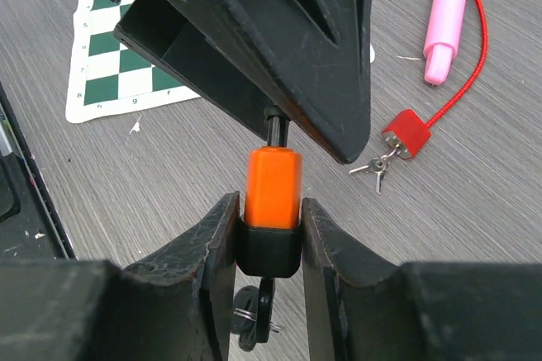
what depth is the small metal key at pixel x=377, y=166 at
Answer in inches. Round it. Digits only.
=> 13
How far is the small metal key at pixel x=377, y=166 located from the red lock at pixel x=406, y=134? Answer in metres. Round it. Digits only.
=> 0.04
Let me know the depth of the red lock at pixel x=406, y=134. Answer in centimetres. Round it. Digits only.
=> 31
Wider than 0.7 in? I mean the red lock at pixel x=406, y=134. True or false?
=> true
